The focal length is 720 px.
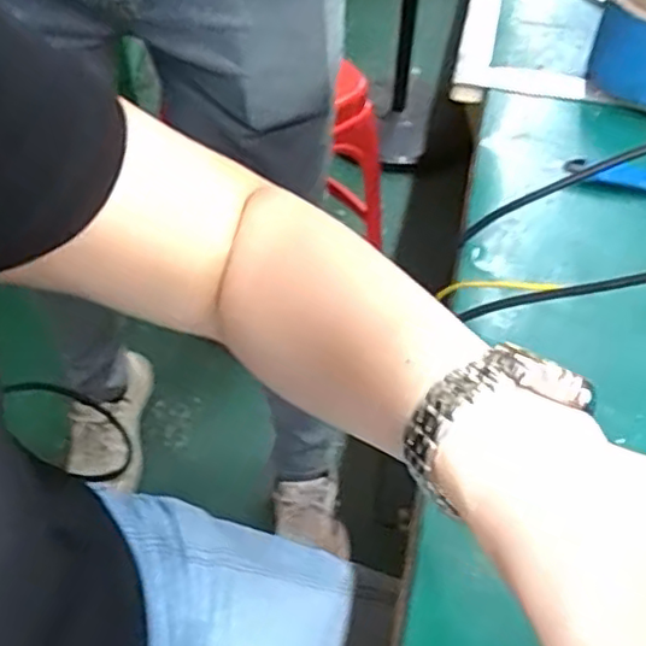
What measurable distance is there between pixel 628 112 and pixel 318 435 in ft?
2.065

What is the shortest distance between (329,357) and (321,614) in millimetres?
260

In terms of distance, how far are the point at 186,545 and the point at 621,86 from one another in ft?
1.521

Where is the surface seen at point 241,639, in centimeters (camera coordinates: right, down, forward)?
(-5.1, 19.7, 44.7)

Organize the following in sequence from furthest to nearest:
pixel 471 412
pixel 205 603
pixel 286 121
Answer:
1. pixel 286 121
2. pixel 205 603
3. pixel 471 412

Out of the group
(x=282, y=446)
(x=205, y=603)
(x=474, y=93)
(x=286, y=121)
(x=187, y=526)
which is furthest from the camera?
(x=282, y=446)

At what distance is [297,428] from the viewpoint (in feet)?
3.292

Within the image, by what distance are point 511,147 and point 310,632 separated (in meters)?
0.349

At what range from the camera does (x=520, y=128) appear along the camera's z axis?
20.25 inches

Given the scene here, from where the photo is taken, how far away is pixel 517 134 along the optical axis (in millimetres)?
507

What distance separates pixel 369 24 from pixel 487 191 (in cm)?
172.6

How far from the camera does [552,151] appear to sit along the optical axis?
0.493 meters

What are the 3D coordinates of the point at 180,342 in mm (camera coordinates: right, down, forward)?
(-265, 37, 1351)

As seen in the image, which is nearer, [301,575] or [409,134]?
[301,575]

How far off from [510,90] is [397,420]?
0.409 meters

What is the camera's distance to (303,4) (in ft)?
1.860

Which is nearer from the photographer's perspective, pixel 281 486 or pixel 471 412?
pixel 471 412

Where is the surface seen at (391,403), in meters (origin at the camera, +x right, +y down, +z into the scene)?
(0.021, 0.025, 0.227)

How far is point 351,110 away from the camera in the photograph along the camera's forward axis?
1.166 metres

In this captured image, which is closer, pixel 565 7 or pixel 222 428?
pixel 565 7

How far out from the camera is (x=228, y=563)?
18.81 inches

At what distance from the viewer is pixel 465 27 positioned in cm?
63.2

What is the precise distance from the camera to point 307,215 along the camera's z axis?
324 mm
